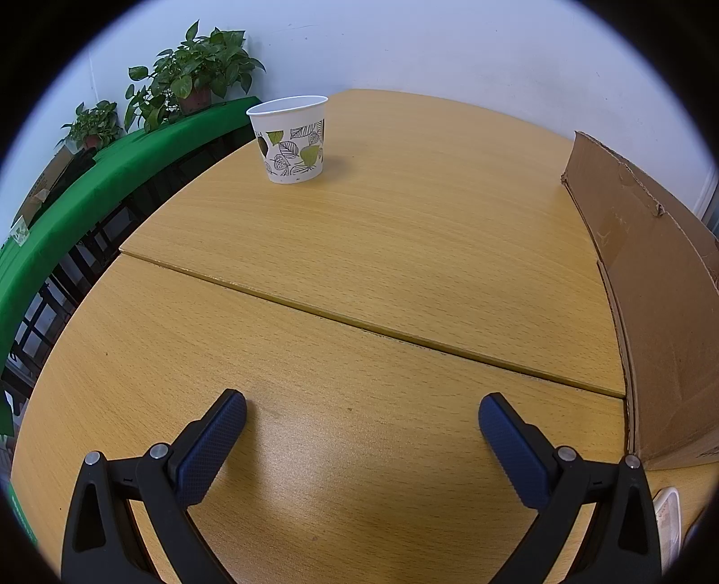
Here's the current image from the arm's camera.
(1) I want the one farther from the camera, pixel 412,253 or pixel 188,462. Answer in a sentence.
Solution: Checking pixel 412,253 against pixel 188,462, the farther from the camera turns out to be pixel 412,253.
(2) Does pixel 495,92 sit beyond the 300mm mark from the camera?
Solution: yes
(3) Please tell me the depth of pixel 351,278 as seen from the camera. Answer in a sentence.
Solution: In camera coordinates, pixel 351,278 has a depth of 149mm.
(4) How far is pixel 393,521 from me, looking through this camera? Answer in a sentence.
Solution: Seen from the camera, pixel 393,521 lies at a depth of 79mm.
